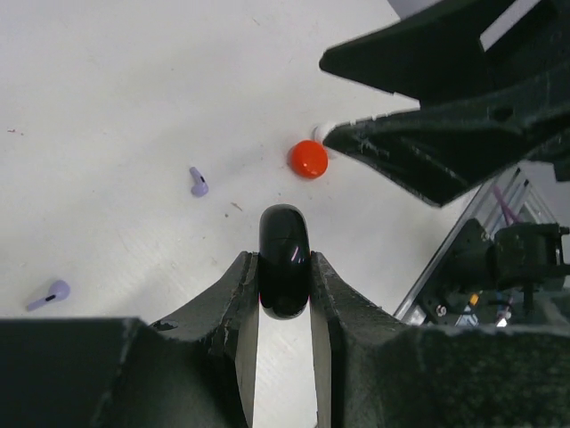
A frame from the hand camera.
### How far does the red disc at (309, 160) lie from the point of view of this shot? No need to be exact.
0.43 m

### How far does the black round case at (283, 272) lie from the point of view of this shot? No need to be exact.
0.13 m

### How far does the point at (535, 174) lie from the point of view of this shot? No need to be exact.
0.68 m

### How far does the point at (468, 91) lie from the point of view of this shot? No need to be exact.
0.20 m

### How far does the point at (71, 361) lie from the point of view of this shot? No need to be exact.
0.03 m

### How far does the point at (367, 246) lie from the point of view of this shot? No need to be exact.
0.46 m

